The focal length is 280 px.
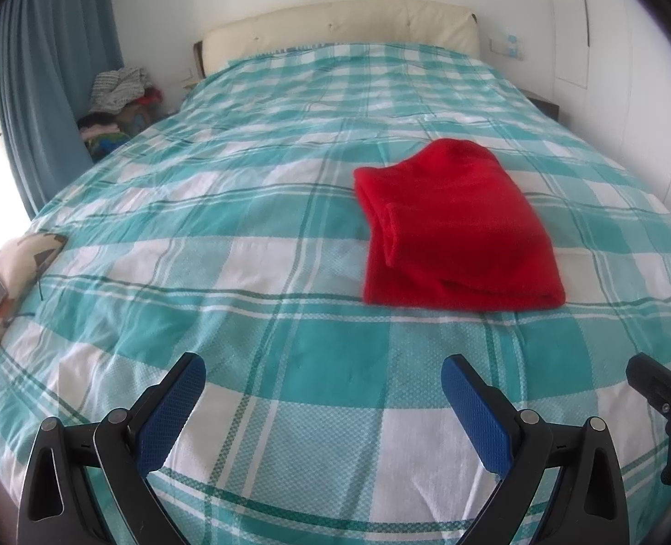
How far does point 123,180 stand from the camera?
554mm

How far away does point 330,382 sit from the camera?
18.4cm

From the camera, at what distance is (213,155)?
0.514 metres

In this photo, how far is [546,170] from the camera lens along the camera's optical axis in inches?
13.89

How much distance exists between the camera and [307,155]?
0.431 meters

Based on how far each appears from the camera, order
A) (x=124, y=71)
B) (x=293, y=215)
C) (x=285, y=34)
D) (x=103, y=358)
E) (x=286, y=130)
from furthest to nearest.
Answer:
(x=124, y=71) > (x=285, y=34) > (x=286, y=130) > (x=293, y=215) > (x=103, y=358)

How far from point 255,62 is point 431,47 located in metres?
0.923

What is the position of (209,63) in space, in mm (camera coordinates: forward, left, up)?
(1272, 757, 1307)

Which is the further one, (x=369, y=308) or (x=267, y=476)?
(x=369, y=308)

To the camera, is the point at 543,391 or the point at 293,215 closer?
the point at 543,391

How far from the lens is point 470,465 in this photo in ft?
0.418

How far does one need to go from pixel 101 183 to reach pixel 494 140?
0.977 m

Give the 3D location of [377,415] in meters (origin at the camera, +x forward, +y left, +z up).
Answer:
(0.163, -0.027, -0.091)

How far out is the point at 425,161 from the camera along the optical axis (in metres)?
0.334

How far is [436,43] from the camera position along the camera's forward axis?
3.505 ft

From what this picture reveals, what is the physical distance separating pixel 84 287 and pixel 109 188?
0.419m

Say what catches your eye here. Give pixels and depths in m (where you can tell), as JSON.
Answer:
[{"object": "patterned cushion", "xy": [8, 272]}, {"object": "red garment", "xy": [456, 226], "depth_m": 0.208}, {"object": "cream headboard", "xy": [339, 29]}]

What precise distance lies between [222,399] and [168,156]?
26.55 inches
